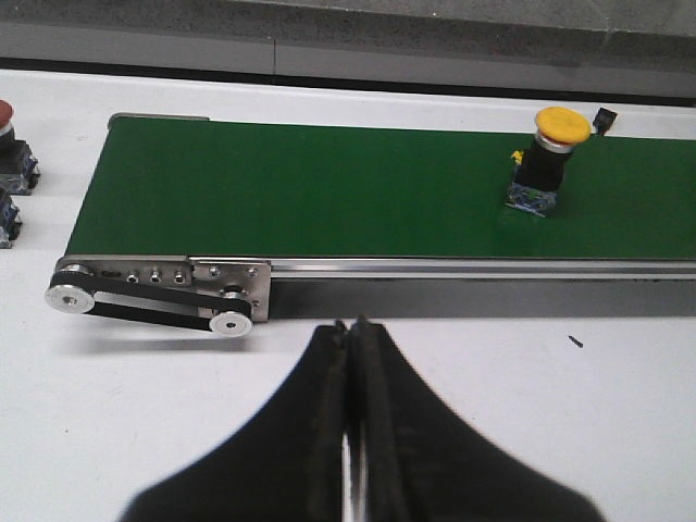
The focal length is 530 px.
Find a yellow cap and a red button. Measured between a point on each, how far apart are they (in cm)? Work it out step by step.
Yellow cap: pixel (563, 125), depth ≈ 37.9 cm
Red button: pixel (5, 109), depth ≈ 41.7 cm
Offset in the image plane ≈ 41.8 cm
Depth offset = 41.7 - 37.9 = 3.8 cm
Distance = sqrt(offset in the image plane^2 + depth offset^2) = sqrt(41.8^2 + 3.8^2) = 42.0 cm
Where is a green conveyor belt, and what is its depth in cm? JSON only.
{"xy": [179, 185], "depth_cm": 38.8}
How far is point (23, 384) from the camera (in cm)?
34.4
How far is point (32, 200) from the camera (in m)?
0.454
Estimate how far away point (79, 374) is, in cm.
35.4
